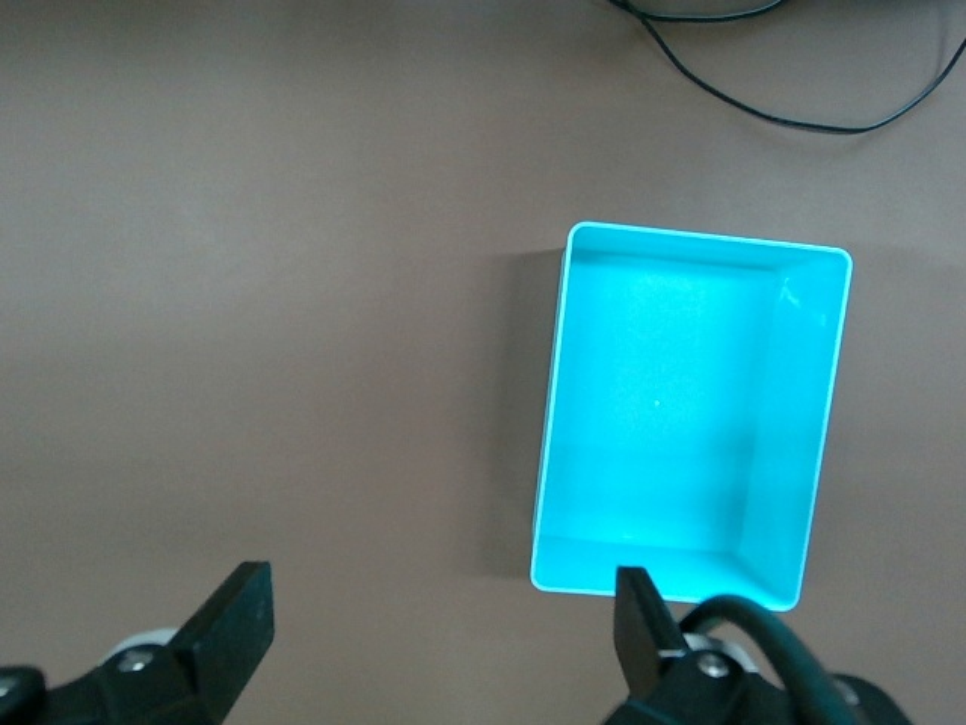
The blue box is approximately 24.9 centimeters in width.
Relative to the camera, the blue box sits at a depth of 58.9 centimeters.
